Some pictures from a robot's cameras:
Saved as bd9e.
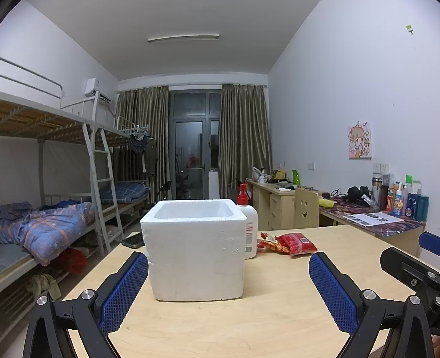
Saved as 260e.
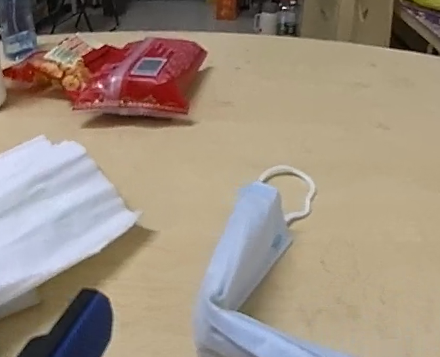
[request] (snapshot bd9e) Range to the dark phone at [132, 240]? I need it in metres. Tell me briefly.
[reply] I'd say 0.56 m.
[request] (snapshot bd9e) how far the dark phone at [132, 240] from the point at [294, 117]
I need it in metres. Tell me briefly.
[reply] ~2.78 m
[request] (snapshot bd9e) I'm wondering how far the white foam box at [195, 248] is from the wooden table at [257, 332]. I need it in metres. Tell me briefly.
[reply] The distance is about 0.17 m.
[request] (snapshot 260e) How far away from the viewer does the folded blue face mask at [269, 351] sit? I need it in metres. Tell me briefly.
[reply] Close to 0.12 m.
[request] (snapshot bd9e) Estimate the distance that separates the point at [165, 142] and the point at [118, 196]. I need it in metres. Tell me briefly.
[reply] ~1.44 m
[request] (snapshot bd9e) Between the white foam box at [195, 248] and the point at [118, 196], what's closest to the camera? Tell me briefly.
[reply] The white foam box at [195, 248] is nearer the lens.
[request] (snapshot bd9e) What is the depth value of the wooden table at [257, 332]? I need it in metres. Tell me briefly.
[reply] I'd say 0.22 m.
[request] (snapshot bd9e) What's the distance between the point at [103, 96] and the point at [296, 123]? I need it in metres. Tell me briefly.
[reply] approx 3.49 m
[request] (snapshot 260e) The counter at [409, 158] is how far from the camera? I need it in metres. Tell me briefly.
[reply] Around 0.28 m.
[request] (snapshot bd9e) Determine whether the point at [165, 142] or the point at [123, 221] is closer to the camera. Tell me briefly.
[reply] I'd say the point at [123, 221].
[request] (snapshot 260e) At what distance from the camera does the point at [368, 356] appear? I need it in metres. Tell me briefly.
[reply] The point at [368, 356] sits about 0.16 m away.
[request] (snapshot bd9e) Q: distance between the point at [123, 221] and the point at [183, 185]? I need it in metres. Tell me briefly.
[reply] It's about 1.57 m.
